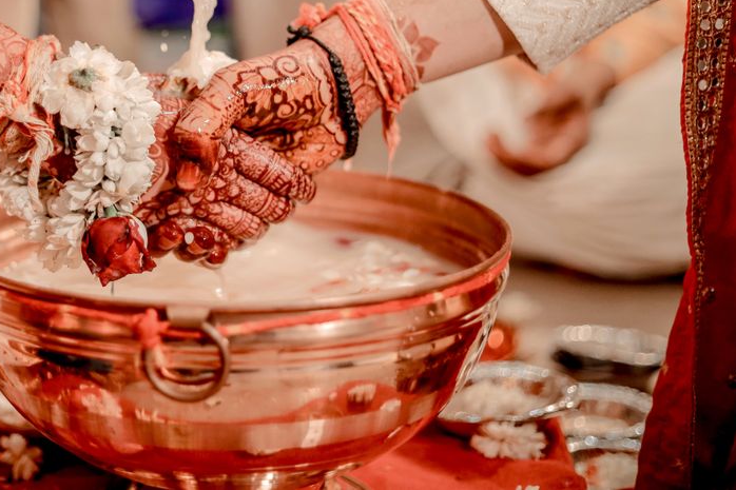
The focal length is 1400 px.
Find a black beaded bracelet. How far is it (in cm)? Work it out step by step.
Pixel: (341, 89)
Opposite edges: (308, 26), (356, 152)
Apparent size = sqrt((356 - 308)^2 + (152 - 26)^2) = 135 px
Physical size: about 7.9 cm
Depth = focal length * physical size / apparent size = 1400 * 7.9 / 135 = 81.9 cm
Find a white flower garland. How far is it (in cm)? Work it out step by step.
Pixel: (94, 138)
Opposite edges: (43, 262), (102, 50)
Apparent size = sqrt((102 - 43)^2 + (262 - 50)^2) = 220 px
Physical size: about 11.9 cm
Depth = focal length * physical size / apparent size = 1400 * 11.9 / 220 = 75.7 cm
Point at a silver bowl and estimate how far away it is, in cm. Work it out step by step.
Pixel: (509, 379)
Opposite edges: (439, 414), (576, 383)
Apparent size = sqrt((576 - 439)^2 + (414 - 383)^2) = 140 px
Physical size: about 9.4 cm
Depth = focal length * physical size / apparent size = 1400 * 9.4 / 140 = 94.0 cm
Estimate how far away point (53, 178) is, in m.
0.777
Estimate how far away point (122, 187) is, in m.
0.744
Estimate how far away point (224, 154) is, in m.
0.799
